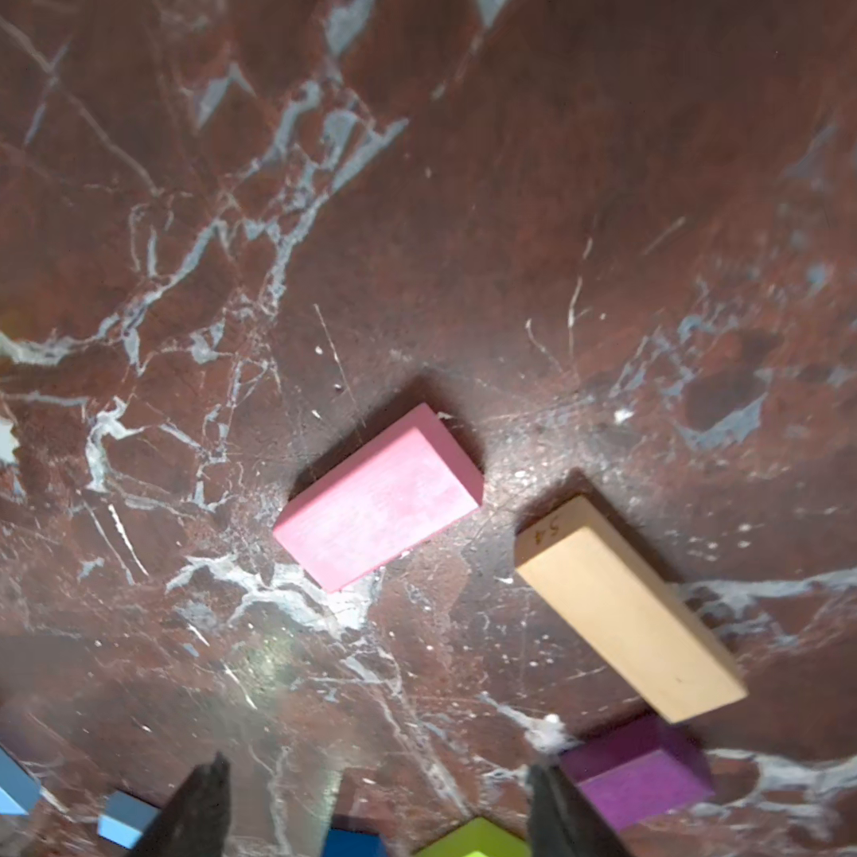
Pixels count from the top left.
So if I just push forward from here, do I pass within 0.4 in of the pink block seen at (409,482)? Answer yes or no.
no

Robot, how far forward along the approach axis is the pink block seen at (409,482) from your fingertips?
I'd say 72 mm.

